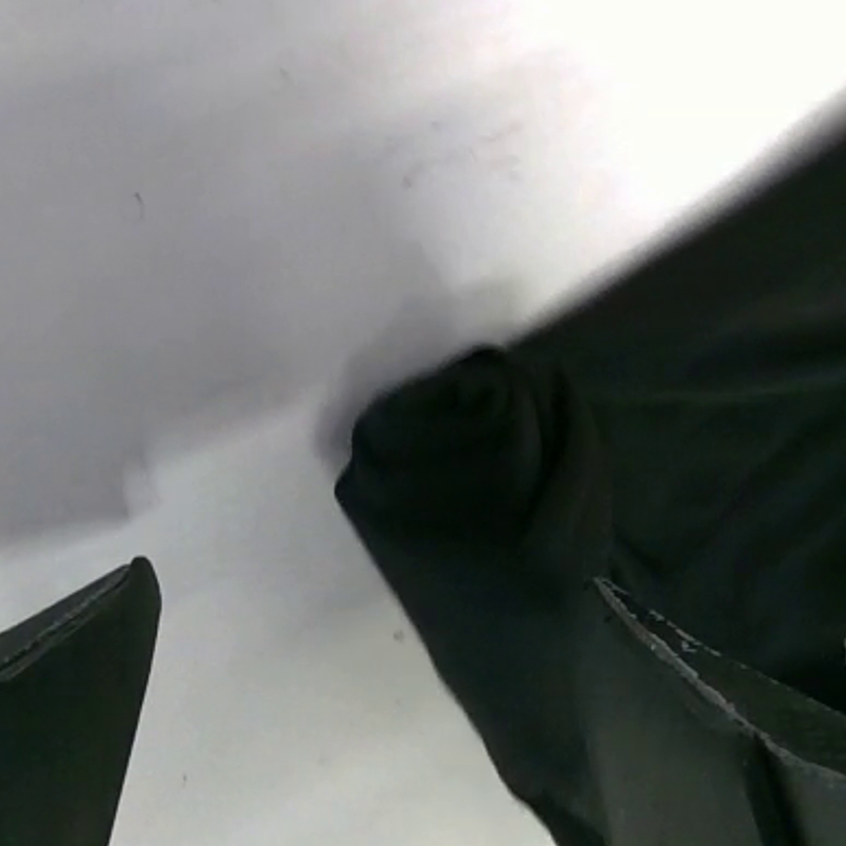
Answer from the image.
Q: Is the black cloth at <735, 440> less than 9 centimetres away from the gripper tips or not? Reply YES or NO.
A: NO
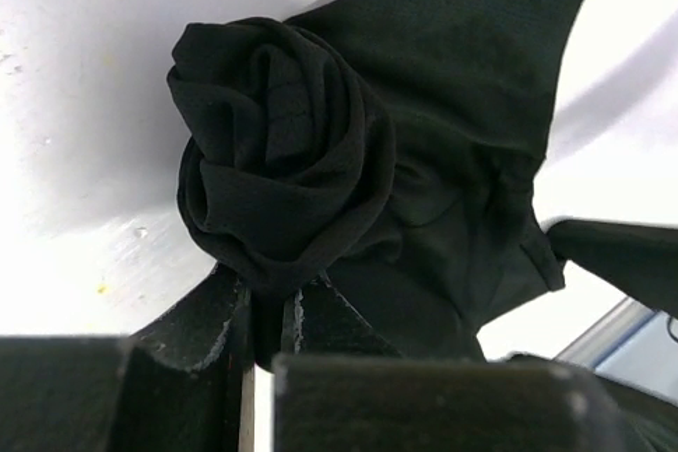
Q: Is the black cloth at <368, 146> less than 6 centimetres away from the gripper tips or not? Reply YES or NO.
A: YES
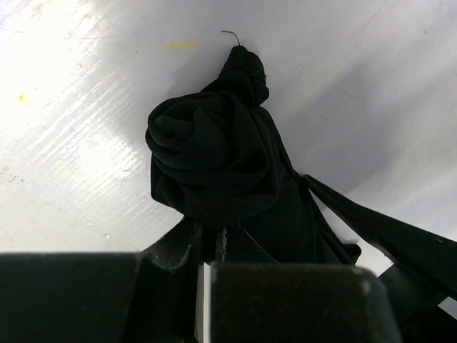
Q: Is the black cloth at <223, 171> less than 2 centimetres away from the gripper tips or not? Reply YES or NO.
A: NO
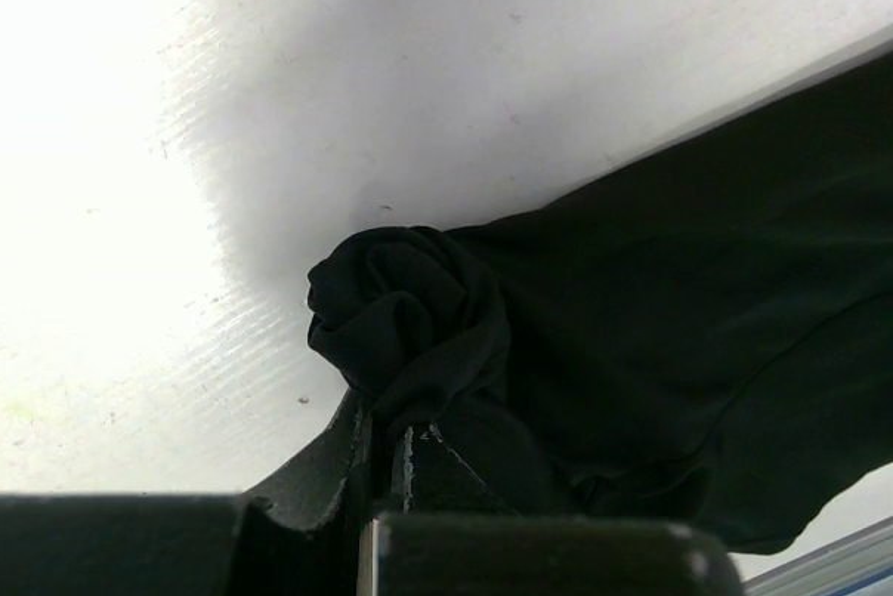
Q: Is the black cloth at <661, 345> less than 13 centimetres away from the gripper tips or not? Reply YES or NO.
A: YES
